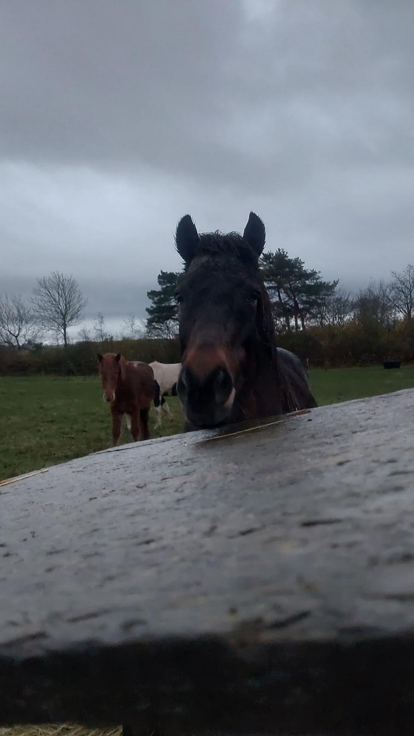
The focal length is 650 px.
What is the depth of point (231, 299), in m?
2.338
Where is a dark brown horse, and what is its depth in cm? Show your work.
Pixel: (231, 333)
Opposite edges: (188, 215), (249, 418)
Apparent size = √((249 - 188)² + (418 - 215)²) = 212 px
Physical size ≈ 77.4 cm
Distance = focal length · physical size / apparent size = 650 · 77.4 / 212 = 237.3 cm
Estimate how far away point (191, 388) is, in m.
2.010
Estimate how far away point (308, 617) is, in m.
0.866
